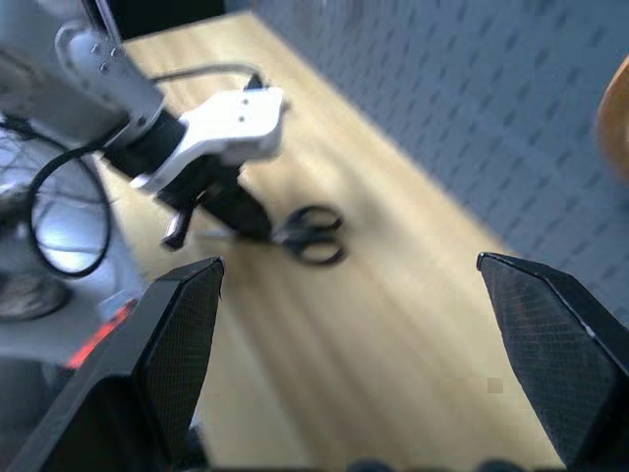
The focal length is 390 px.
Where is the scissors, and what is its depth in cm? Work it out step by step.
Location: (309, 228)
Edges: (274, 235), (334, 235)
Span in the image = 334 - 274 = 60 px
True span ≈ 5.4 cm
Depth = focal length × true span / span in the image = 390 × 5.4 / 60 = 35.1 cm
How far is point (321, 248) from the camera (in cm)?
34.1
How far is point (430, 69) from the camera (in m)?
0.328
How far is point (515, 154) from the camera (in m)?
0.293
